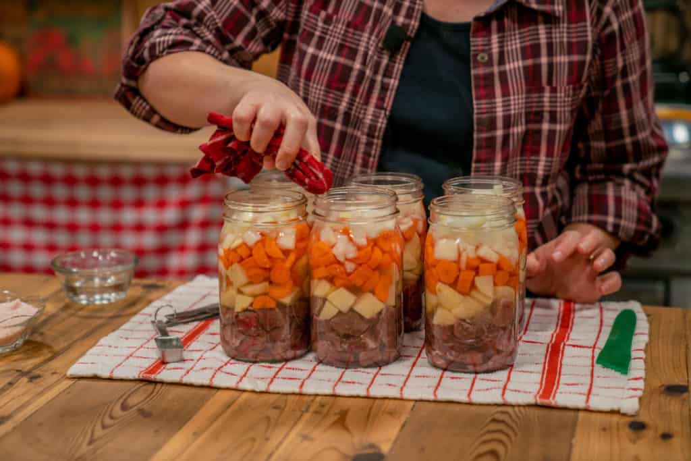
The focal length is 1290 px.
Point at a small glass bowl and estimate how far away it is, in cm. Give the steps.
Location: (95, 275)
Opposite edges: (55, 275), (133, 272)
Size in pixels = √((133 - 55)² + (275 - 272)²) = 78 px
Physical size ≈ 8.7 cm
Distance from the camera = focal length × physical size / size in pixels = 1290 × 8.7 / 78 = 143.9 cm
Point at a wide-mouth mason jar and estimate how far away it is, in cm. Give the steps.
Location: (355, 277)
Opposite edges: (354, 185), (355, 367)
Size in pixels = √((355 - 354)² + (367 - 185)²) = 182 px
Physical size ≈ 16.8 cm
Distance from the camera = focal length × physical size / size in pixels = 1290 × 16.8 / 182 = 119.1 cm
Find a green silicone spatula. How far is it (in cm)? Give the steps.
Location: (619, 343)
Opposite edges: (611, 369), (629, 309)
Size in pixels = √((629 - 611)² + (369 - 309)²) = 63 px
Physical size ≈ 6.0 cm
Distance from the camera = focal length × physical size / size in pixels = 1290 × 6.0 / 63 = 122.9 cm
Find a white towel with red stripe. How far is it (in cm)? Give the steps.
Location: (411, 375)
Opposite edges: (79, 358), (643, 367)
Size in pixels = √((643 - 79)² + (367 - 358)²) = 564 px
Physical size ≈ 53.2 cm
Distance from the camera = focal length × physical size / size in pixels = 1290 × 53.2 / 564 = 121.7 cm
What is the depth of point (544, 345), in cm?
127.2
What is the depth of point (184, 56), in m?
1.463
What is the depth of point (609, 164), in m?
1.613
